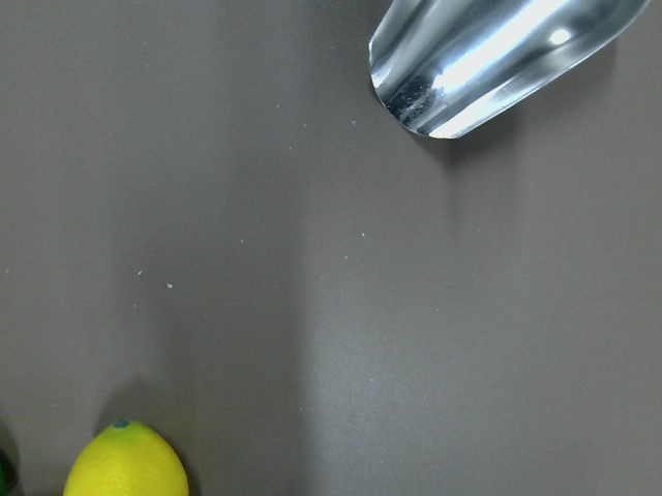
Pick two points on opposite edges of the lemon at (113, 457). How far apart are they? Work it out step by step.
Physical size ~ 5.2 cm
Opposite edges: (78, 457), (177, 457)
Apparent size = 177 - 78 = 99 px
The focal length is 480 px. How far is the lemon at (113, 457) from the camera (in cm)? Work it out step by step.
Depth = focal length * physical size / apparent size = 480 * 5.2 / 99 = 25.2 cm
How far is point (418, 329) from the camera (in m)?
0.285
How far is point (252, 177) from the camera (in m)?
0.279
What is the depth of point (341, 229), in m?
0.280
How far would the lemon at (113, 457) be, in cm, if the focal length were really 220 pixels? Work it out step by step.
Depth = focal length * physical size / apparent size = 220 * 5.2 / 99 = 11.6 cm
